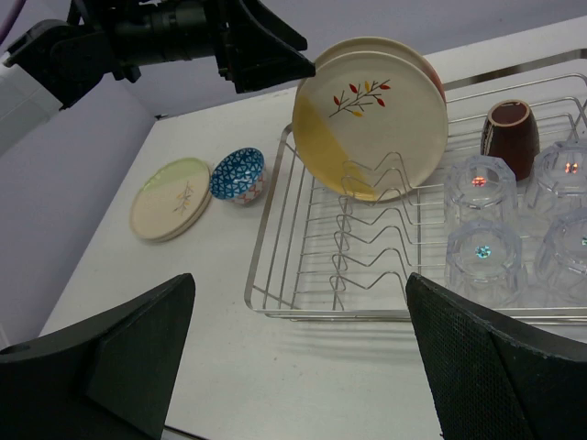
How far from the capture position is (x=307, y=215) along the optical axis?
0.587 metres

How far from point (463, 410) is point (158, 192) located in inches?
32.00

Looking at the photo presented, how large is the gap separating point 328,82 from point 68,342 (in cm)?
44.5

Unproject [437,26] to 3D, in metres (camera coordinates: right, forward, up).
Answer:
(0.251, 0.659, 0.369)

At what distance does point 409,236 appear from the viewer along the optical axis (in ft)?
1.603

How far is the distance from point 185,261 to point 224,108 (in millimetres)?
422

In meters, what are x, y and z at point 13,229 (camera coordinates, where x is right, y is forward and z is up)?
(-0.613, 0.760, -0.008)

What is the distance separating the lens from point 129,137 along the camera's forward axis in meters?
1.010

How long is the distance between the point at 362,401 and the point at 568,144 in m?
0.345

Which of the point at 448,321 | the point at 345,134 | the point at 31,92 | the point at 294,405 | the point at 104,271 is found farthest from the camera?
the point at 104,271

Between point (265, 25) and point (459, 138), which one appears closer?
point (265, 25)

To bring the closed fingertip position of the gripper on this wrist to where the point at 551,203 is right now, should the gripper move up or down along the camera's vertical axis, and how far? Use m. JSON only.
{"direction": "up", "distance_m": 0.039}

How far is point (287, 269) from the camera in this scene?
0.553 m

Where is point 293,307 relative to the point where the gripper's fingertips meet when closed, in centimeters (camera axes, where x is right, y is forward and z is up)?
(-1.0, 36.4, -9.8)

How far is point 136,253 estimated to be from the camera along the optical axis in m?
0.750

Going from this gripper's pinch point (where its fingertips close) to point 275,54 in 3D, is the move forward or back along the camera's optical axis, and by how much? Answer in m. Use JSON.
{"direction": "forward", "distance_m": 0.214}

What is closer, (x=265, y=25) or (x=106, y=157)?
(x=265, y=25)

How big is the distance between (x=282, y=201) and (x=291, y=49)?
0.997ft

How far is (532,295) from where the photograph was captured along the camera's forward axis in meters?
0.383

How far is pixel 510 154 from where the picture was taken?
1.343 ft

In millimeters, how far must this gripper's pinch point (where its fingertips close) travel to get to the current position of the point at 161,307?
56

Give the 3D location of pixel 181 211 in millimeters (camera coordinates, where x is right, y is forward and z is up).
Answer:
(-248, 745, 30)

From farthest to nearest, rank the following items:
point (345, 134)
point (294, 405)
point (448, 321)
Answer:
point (345, 134)
point (294, 405)
point (448, 321)

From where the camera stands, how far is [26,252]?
780mm

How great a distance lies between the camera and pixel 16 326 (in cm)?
76.5

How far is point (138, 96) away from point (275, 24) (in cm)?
79.3

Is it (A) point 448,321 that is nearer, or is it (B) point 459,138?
(A) point 448,321
